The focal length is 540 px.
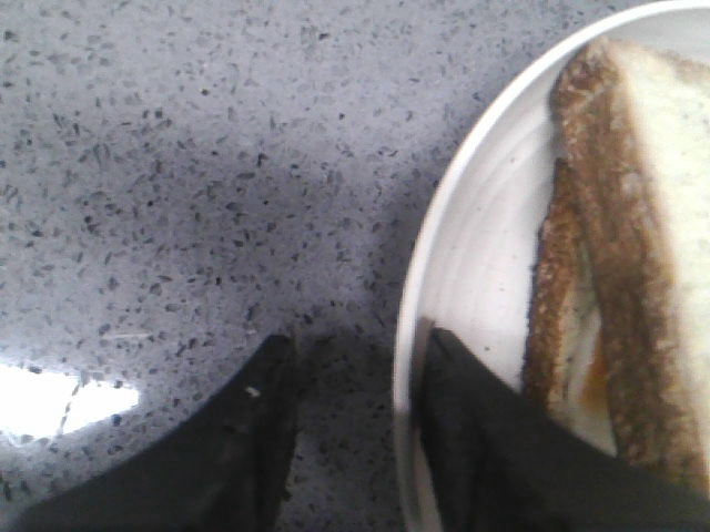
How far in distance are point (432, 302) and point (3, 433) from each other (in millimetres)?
94

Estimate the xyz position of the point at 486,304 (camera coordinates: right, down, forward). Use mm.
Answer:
(33, 16, 138)

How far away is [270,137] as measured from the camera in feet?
0.441

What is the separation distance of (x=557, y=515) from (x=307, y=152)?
0.098 meters

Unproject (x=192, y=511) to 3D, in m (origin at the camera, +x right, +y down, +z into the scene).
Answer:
(-0.018, 0.030, 0.061)

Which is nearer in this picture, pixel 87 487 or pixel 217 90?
pixel 87 487

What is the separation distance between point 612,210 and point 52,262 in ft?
0.394

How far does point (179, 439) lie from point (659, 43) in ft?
0.481

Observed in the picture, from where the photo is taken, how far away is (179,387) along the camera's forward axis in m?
0.122

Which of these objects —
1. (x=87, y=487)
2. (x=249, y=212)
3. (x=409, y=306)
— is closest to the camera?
(x=87, y=487)

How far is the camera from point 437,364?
0.348 feet

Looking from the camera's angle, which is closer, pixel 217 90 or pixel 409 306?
pixel 409 306

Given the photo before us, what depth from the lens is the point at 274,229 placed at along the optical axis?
132 millimetres

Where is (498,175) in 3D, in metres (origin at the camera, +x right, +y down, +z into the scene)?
(0.036, -0.016, 0.136)

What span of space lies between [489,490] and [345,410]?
57 millimetres

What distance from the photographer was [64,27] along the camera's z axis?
0.126 m

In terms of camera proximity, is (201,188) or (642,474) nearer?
(642,474)

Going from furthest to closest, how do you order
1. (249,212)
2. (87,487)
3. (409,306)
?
(249,212) → (409,306) → (87,487)

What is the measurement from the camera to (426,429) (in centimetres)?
10.9

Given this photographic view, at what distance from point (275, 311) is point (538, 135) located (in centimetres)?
7.9

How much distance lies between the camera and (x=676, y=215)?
0.110 metres

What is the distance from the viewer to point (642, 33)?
0.453 feet

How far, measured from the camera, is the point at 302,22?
140 mm
